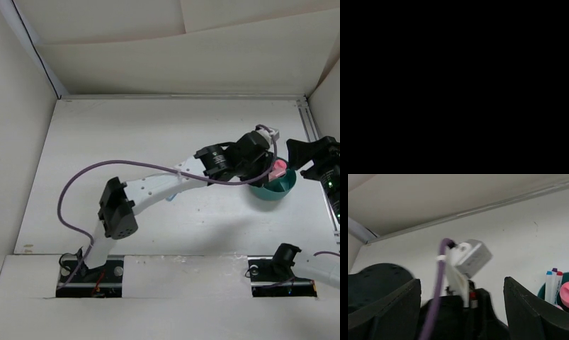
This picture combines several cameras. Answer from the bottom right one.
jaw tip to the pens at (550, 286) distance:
0.37 metres
